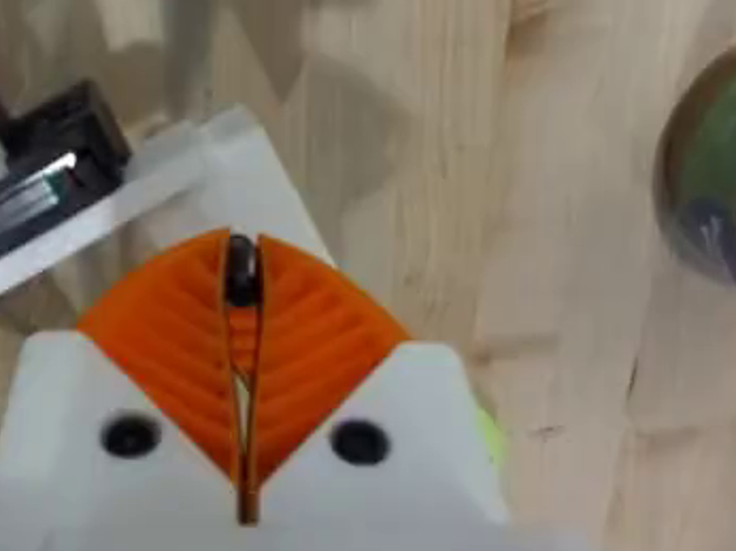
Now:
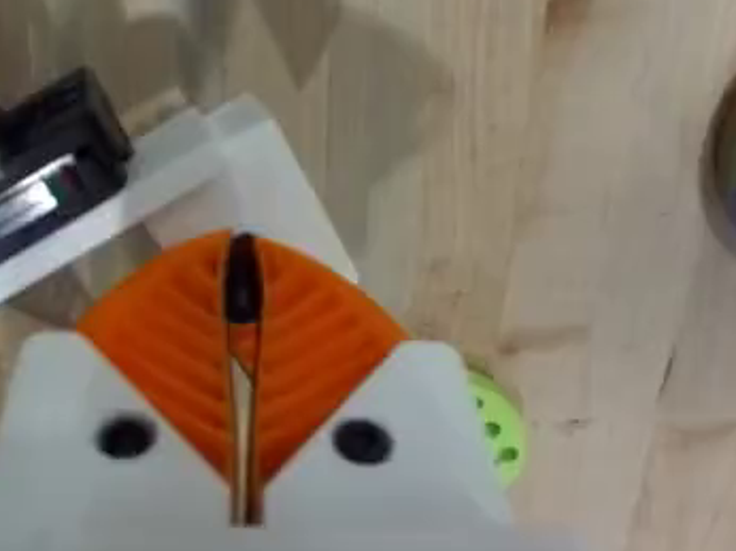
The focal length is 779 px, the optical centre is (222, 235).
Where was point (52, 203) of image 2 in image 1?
[54, 199]
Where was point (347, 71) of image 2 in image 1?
[323, 94]
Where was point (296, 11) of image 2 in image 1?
[275, 39]
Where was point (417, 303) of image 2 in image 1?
[394, 315]
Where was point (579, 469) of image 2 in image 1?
[553, 476]
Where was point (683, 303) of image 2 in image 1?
[644, 312]
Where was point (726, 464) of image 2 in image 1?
[692, 469]
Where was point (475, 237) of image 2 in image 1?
[447, 250]
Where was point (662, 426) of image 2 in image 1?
[630, 432]
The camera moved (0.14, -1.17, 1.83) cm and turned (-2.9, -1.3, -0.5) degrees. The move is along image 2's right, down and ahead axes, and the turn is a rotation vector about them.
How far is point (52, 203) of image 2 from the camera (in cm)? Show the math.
In image 1: (54, 199)
Lens distortion: small
With the camera's turn undone = (54, 199) rotated by (2.9, 1.3, 0.5) degrees = (72, 158)
Parallax in y = 158 − 203 = -45 px
Pixels from centre = 158 − 235 = -77 px
Depth = (focal length × move down − pixels from centre × move ahead) / parallax = (779 × (-1.17) − (-77) × 1.83) / (-45) = (-911.43 − (-140.91)) / (-45) = -770.52 / (-45) = 17.1 cm
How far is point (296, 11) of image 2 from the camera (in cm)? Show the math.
In image 1: (275, 39)
Lens distortion: small
With the camera's turn undone = (275, 39) rotated by (2.9, 1.3, 0.5) degrees = (296, -3)
Parallax in y = -3 − 11 = -14 px
Pixels from centre = -3 − 235 = -238 px
Depth = (focal length × move down − pixels from centre × move ahead) / parallax = (779 × (-1.17) − (-238) × 1.83) / (-14) = (-911.43 − (-435.54)) / (-14) = -475.89 / (-14) = 34.0 cm
